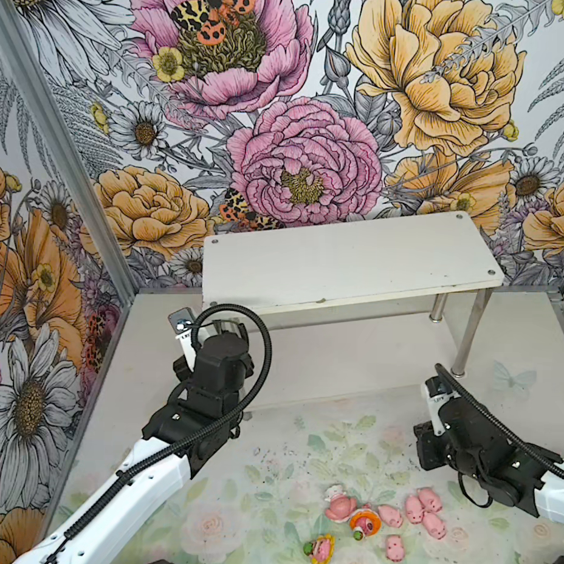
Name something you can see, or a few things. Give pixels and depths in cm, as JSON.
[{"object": "pink white hooded toy figure", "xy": [340, 507], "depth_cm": 84.0}, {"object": "pink toy with yellow flower", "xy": [319, 550], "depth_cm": 77.3}, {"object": "pink toy on orange donut", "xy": [363, 523], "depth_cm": 81.4}]
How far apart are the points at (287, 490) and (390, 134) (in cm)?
74.3
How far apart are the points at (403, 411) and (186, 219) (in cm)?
67.4
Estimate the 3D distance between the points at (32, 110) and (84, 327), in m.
0.441
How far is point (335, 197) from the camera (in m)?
1.059
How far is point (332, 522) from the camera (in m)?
0.841
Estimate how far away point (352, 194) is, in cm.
105.2
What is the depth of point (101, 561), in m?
0.447
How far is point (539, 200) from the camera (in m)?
1.075
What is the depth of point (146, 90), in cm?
87.5
